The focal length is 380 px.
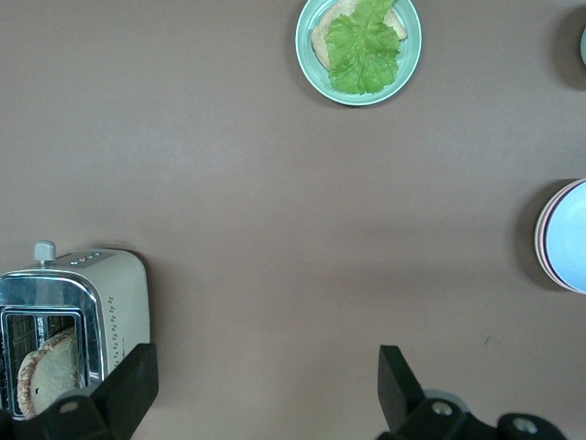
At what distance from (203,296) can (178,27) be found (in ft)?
1.463

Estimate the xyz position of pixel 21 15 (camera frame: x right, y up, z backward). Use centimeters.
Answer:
(-43.2, 32.6, -59.8)

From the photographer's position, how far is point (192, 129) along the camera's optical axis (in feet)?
2.038

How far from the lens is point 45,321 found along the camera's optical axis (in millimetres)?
482

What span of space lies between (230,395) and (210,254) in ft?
0.860

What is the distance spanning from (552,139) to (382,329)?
0.431 metres

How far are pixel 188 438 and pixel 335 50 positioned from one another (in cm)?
72.0

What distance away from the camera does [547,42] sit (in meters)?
0.611

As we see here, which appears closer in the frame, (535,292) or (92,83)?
(92,83)

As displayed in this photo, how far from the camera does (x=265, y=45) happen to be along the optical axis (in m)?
0.608

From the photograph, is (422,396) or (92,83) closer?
(422,396)

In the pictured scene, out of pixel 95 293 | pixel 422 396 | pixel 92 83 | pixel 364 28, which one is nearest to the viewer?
pixel 422 396

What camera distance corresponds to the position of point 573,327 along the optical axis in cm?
66.6

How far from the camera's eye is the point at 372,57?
58.6 cm

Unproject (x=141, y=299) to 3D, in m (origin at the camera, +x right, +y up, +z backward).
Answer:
(-0.248, -0.130, -0.609)

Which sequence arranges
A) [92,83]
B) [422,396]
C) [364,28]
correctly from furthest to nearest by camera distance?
1. [92,83]
2. [364,28]
3. [422,396]

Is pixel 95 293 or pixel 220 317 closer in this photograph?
pixel 95 293

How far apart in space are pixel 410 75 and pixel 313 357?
0.503 meters

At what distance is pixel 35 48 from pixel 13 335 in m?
0.447

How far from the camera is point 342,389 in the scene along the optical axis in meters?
0.674

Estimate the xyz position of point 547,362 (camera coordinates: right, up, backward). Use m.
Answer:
(0.460, -0.258, -0.672)

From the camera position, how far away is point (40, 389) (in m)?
0.455

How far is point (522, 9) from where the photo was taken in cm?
60.5
